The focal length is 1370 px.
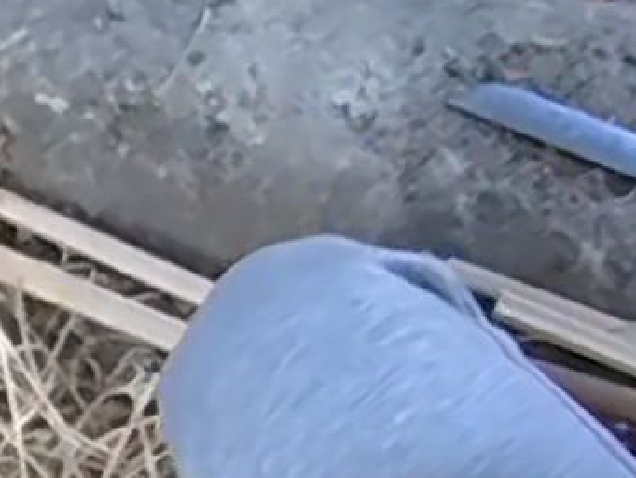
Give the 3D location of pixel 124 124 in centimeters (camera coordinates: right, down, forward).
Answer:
(-12.7, -7.5, 90.1)

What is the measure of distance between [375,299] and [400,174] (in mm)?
425

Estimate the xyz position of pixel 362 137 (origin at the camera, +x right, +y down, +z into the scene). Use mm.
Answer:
(29, -66, 894)

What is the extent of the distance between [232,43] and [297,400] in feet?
1.643

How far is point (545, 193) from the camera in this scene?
87.8cm

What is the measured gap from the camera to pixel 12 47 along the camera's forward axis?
905mm

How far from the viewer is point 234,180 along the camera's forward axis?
35.39 inches

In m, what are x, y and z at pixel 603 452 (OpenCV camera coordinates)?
(0.102, 0.076, 0.490)

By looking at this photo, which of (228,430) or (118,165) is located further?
(118,165)

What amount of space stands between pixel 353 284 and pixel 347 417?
0.152 ft

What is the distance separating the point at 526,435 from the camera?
0.471 meters

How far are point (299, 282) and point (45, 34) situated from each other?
0.497 m

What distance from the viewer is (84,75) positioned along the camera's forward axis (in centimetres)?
89.9

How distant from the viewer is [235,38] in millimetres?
913

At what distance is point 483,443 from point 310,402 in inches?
2.44

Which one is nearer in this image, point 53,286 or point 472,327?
point 472,327

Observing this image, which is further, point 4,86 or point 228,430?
point 4,86

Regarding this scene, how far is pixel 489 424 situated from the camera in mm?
464

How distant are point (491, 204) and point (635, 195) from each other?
9.0cm

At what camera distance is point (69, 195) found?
36.18 inches

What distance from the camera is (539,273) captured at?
0.876 meters
